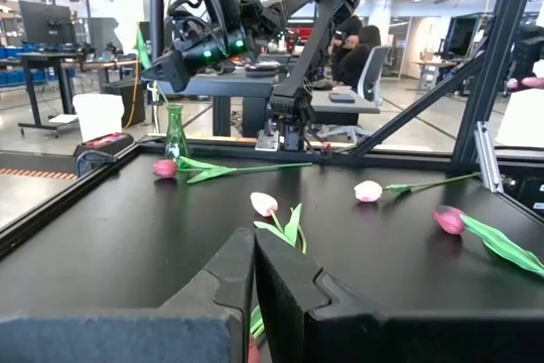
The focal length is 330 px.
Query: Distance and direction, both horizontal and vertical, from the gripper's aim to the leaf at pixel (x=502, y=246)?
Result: right: 32.5 centimeters, then down: 14.8 centimeters
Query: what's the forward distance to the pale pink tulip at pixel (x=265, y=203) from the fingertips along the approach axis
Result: 36.6 centimeters
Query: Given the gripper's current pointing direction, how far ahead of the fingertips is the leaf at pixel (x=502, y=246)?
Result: 24.6 centimeters
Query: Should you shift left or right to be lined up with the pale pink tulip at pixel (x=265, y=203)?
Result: right
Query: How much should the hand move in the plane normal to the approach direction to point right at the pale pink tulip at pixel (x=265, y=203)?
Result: right: 5.1 centimeters, then down: 14.3 centimeters
